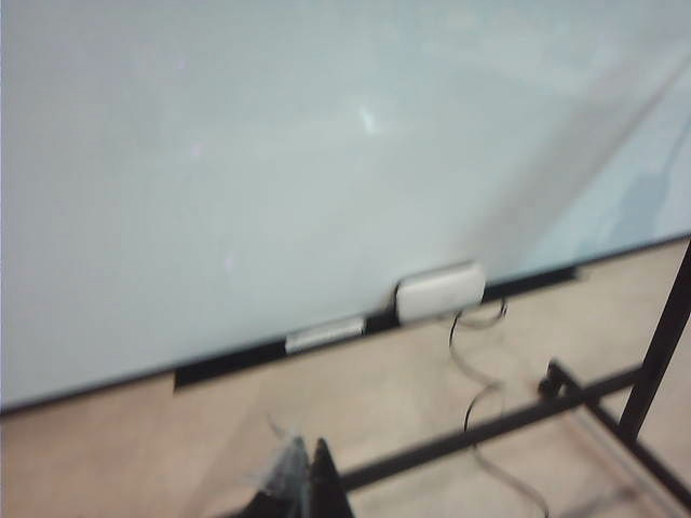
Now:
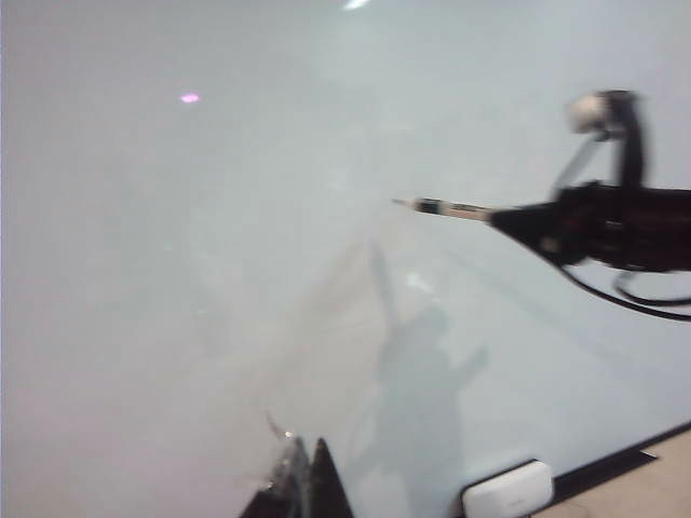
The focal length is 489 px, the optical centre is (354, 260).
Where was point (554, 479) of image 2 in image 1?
[486, 285]
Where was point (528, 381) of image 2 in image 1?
[482, 181]
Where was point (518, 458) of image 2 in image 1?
[456, 258]
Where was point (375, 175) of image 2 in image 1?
out of view
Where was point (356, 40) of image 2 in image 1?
out of view
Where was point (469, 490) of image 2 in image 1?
[403, 282]
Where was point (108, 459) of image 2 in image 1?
[5, 199]
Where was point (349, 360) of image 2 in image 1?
[293, 127]
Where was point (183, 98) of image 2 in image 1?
out of view
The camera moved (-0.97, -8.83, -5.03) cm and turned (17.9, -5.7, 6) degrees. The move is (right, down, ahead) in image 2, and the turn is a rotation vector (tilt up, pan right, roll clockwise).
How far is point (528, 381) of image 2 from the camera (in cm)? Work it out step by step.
Same point in image 1: (482, 181)
Lens distortion: small
With the camera's turn undone = (482, 181) rotated by (-17.9, 5.7, -6) degrees = (534, 319)
Shift in y = 319 - 381 = -62 px
Pixels from centre = 319 - 260 = 59 px
Depth = (focal length * move down - pixels from centre * move ahead) / shift = (489 * (-8.83) - 59 * (-5.03)) / (-62) = (-4317.87 - (-296.77)) / (-62) = -4021.1 / (-62) = 64.9 cm
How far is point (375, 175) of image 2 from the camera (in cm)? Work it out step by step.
Same point in image 1: out of view, so can't triangulate
Estimated depth: about 53.8 cm
